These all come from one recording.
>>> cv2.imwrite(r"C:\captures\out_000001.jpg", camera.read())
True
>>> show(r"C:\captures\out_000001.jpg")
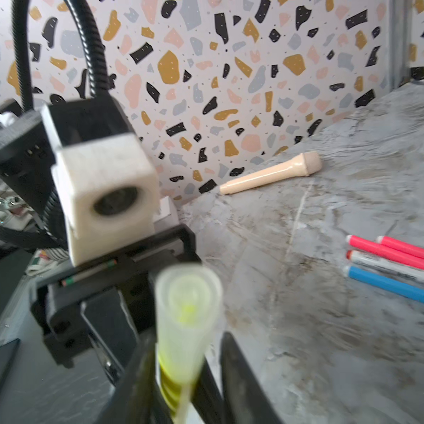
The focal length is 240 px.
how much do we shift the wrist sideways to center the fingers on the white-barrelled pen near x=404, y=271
right 275 mm
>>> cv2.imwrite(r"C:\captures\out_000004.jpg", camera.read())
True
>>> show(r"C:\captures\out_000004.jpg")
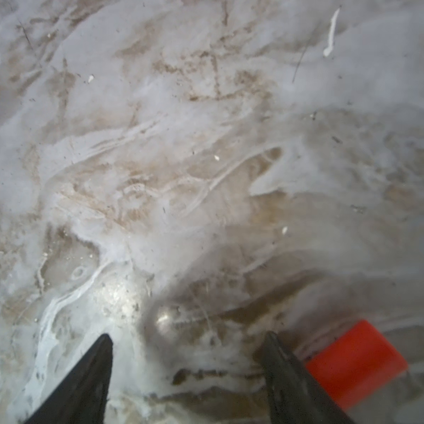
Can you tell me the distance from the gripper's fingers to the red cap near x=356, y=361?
roughly 60 mm
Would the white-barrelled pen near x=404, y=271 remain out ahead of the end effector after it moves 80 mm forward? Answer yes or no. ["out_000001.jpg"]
yes
